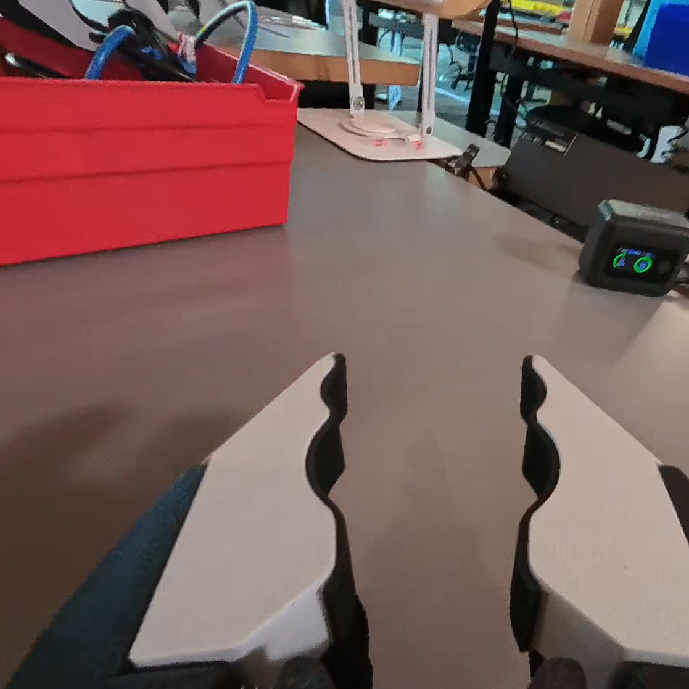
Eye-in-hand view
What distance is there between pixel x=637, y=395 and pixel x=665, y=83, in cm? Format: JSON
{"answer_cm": 164.8}

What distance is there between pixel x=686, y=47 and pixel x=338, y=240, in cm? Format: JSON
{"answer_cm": 171.1}

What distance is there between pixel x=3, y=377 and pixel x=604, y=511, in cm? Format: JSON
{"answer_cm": 28.3}

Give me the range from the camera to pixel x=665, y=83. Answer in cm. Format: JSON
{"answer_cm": 145.9}

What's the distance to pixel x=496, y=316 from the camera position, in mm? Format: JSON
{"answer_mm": 348}

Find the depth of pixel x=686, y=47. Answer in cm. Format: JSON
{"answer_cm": 148.4}

